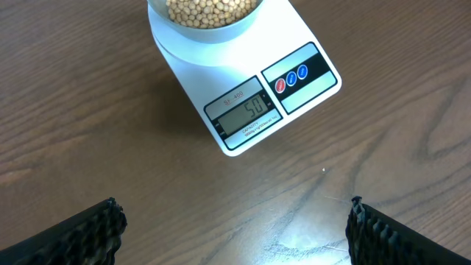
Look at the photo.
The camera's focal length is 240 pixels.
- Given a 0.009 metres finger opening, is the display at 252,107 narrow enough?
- No.
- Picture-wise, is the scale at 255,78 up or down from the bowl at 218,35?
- Down.
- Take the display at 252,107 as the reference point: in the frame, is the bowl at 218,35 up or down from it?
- Up.
